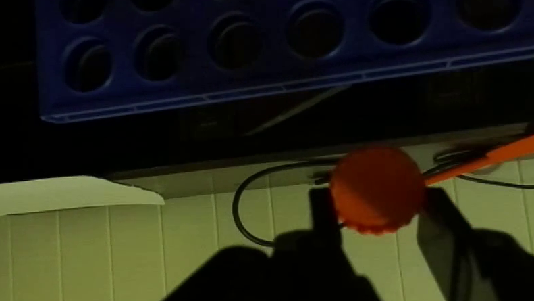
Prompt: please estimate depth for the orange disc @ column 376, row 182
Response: approximately 6.1 in

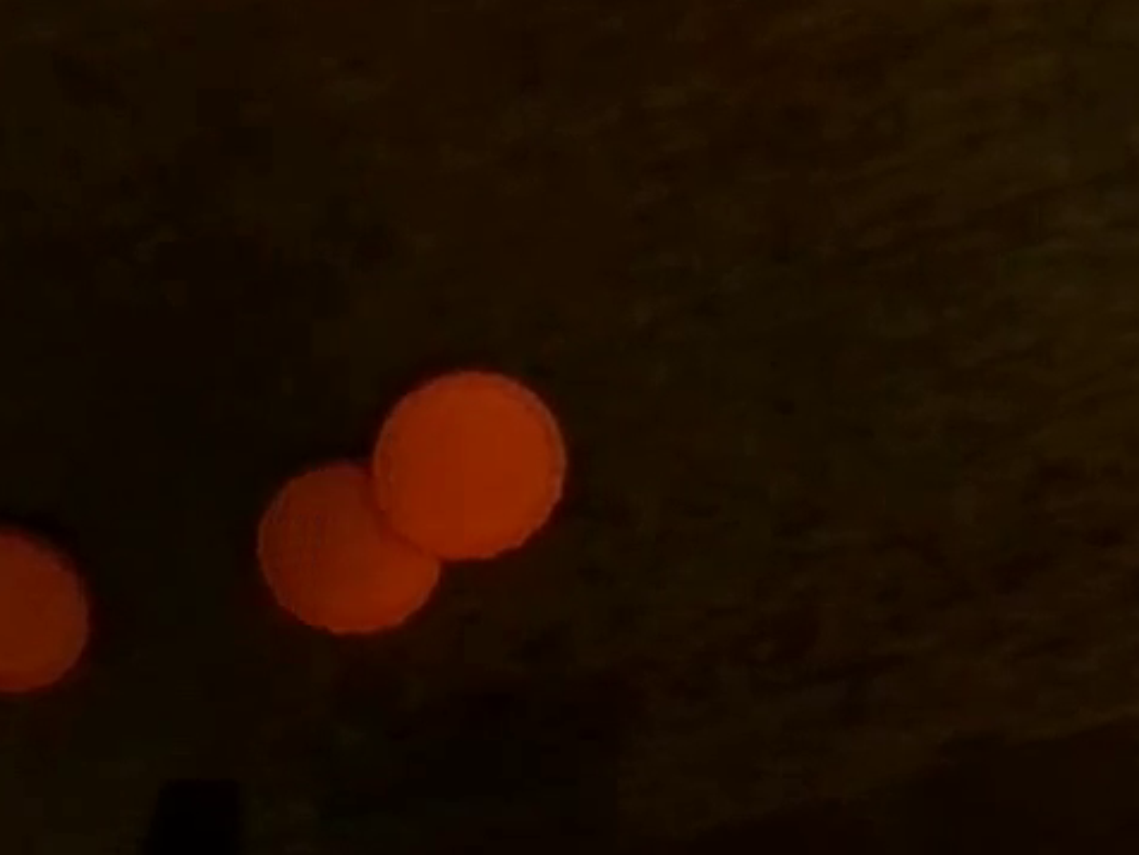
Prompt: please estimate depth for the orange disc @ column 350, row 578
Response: approximately 12.0 in

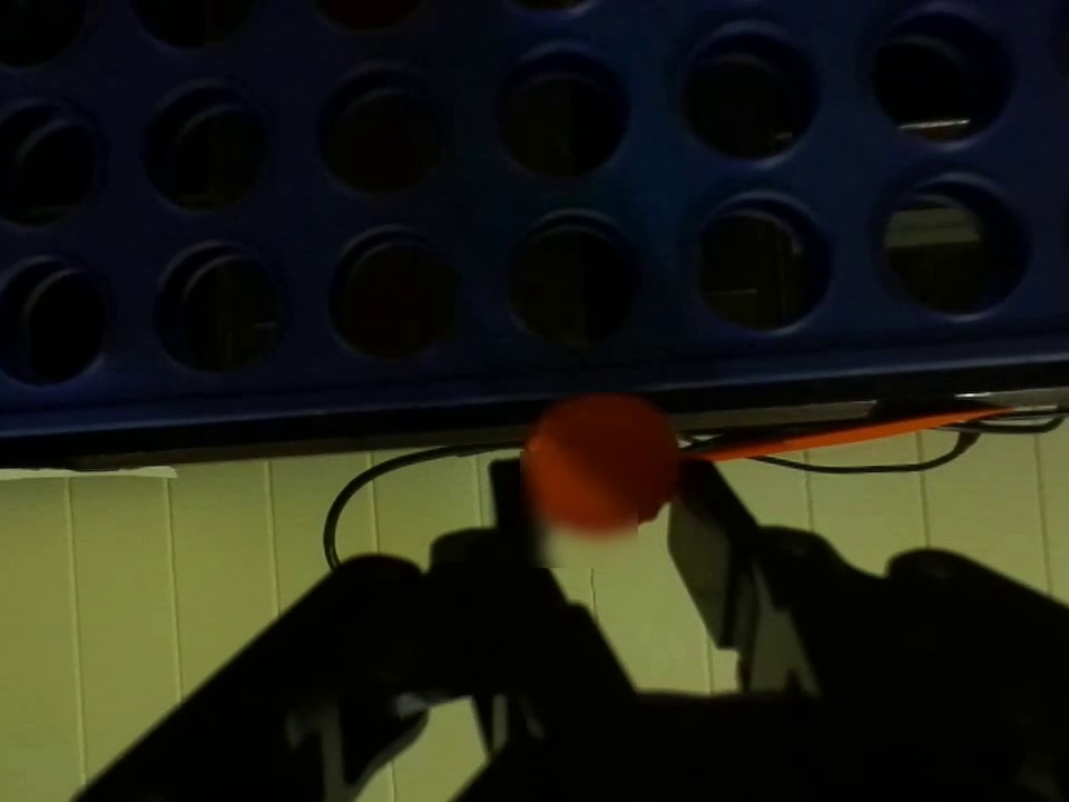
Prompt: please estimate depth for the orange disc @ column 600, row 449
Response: approximately 6.0 in

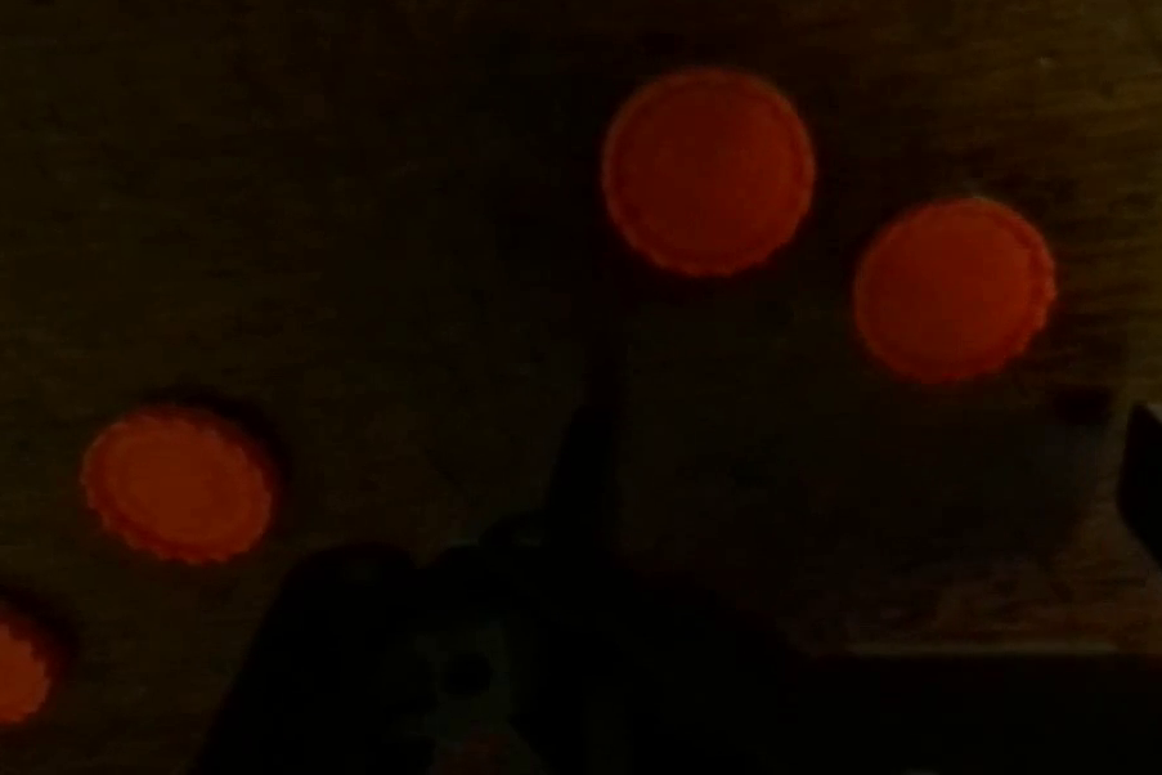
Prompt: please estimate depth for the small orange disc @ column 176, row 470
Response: approximately 6.4 in

